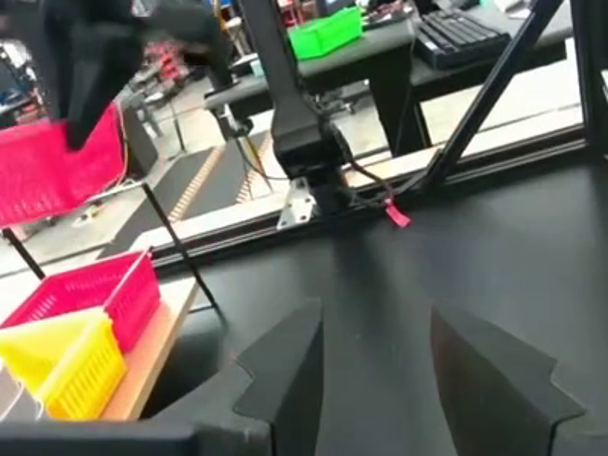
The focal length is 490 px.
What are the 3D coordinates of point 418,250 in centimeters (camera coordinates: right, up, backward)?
(13.5, -2.6, -57.1)

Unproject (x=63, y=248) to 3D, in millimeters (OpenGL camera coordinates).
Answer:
(-1690, -146, -3554)

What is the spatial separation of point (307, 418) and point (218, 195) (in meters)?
3.31

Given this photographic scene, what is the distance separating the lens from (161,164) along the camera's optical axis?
4.46 meters

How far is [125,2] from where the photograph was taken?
12.82 inches

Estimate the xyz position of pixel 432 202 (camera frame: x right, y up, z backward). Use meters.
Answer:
(0.172, 0.033, -0.648)

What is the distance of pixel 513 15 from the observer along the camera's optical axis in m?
0.99

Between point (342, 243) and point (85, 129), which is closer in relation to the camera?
point (85, 129)

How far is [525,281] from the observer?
1.513 ft

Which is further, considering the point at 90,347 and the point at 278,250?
the point at 278,250

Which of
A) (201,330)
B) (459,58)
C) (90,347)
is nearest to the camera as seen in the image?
(90,347)

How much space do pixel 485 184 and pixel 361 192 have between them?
17.1 cm

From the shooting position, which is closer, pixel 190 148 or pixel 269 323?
pixel 269 323

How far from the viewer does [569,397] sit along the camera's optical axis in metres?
0.06

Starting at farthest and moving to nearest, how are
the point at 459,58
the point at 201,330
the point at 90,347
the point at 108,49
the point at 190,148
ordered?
the point at 190,148 → the point at 459,58 → the point at 201,330 → the point at 90,347 → the point at 108,49

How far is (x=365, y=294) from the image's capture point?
538 millimetres

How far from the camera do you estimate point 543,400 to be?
6.1 cm

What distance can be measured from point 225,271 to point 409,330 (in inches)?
12.49

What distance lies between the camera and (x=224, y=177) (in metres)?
3.59

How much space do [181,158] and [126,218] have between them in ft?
3.18

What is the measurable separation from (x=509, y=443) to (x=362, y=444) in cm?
34.0

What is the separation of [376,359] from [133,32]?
329 millimetres

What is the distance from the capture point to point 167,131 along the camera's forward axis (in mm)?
4933
